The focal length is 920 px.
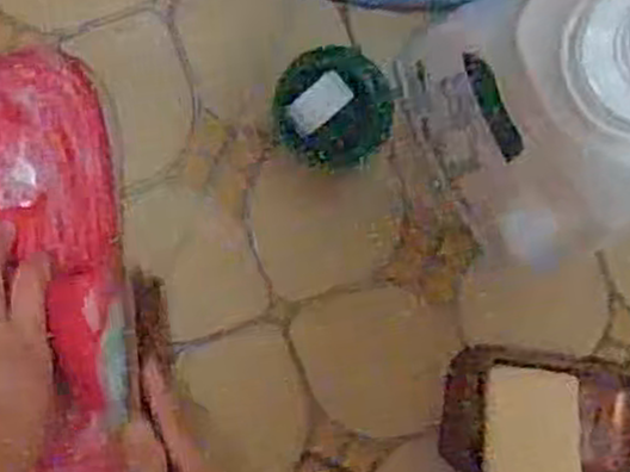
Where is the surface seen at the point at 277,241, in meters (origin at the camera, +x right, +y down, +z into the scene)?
(-0.024, 0.004, 0.581)

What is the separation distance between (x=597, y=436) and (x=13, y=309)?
0.35 meters

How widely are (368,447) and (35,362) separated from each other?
21.7 cm

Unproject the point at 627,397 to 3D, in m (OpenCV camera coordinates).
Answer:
(0.186, 0.099, 0.592)

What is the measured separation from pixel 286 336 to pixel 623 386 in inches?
8.04

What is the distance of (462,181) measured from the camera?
1.899ft

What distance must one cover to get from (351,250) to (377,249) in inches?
0.64

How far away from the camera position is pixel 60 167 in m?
0.54

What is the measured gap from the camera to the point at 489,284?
1.934ft

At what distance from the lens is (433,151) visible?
57.5cm

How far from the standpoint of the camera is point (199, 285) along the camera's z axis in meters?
0.58

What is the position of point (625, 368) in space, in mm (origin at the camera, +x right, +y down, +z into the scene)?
(186, 82, 595)

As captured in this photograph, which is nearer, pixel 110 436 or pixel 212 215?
pixel 110 436

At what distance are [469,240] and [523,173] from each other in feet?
0.16

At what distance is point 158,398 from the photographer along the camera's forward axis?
50.4 centimetres

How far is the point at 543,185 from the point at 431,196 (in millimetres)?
63

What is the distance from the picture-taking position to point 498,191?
57.6 cm

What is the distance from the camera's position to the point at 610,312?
594mm

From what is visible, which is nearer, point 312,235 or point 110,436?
point 110,436

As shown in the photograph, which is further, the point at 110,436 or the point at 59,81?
the point at 59,81

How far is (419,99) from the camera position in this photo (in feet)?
1.86
